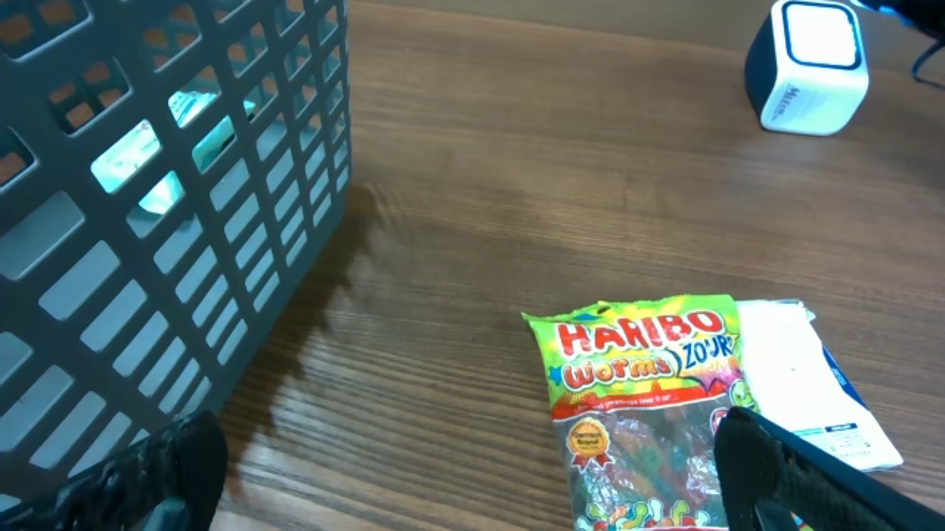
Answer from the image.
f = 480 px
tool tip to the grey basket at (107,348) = 151 mm
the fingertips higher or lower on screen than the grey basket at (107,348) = lower
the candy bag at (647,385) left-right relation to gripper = right
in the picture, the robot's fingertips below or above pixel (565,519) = above
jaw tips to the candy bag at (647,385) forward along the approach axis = 152 mm
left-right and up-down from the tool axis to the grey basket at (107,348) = left: 131 mm, then down: 30 mm
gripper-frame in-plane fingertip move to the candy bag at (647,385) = right: 103 mm, then down: 116 mm
